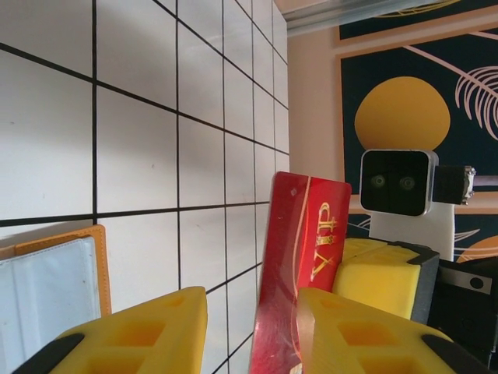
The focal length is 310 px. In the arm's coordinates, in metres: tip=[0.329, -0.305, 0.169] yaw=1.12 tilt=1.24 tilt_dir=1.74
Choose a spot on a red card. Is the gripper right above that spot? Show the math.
Red card: at (299, 249)
Spot straight below the gripper: (252, 301)
Gap right in the image ~ 0.014 m
Gap up in the image ~ 0.015 m
Image right, in the arm's axes = (cos(yaw), sin(yaw)) = (cos(1.12), sin(1.12)) = (0.436, 0.900)
Image up, in the arm's axes = (-sin(yaw), cos(yaw)) = (-0.900, 0.436)
Move = gap right * image right + gap up * image up = 0.014 * (0.436, 0.900) + 0.015 * (-0.900, 0.436) = (-0.007, 0.019) m
Goal = tip + move = (0.329, -0.305) + (-0.007, 0.019) = (0.322, -0.286) m
Distance to move = sqrt((-0.007)**2 + 0.019**2) = 0.02025 m
Lined up (within 0.02 m)? 0.02025 >= 0.02, so no
